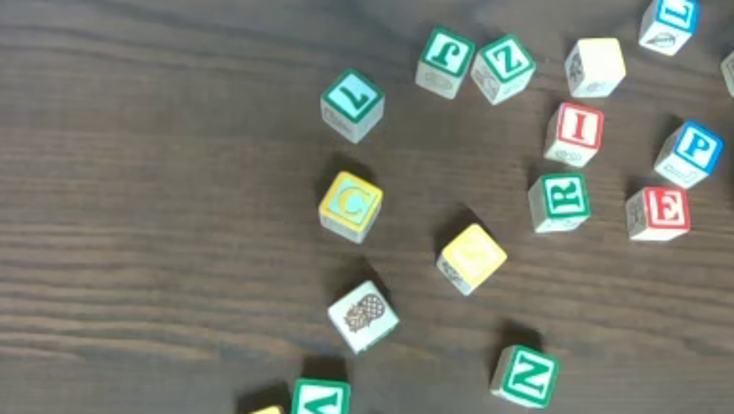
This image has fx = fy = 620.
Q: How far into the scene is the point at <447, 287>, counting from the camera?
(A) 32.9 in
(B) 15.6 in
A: (B) 15.6 in
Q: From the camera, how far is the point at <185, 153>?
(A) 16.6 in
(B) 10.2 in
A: (A) 16.6 in
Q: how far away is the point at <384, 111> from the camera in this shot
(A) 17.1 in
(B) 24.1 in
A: (A) 17.1 in
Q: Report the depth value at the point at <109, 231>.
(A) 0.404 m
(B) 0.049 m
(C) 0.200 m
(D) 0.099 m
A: (A) 0.404 m
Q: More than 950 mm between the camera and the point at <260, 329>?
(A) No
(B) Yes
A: (A) No
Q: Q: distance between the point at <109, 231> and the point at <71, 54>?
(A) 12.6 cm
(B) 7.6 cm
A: (A) 12.6 cm
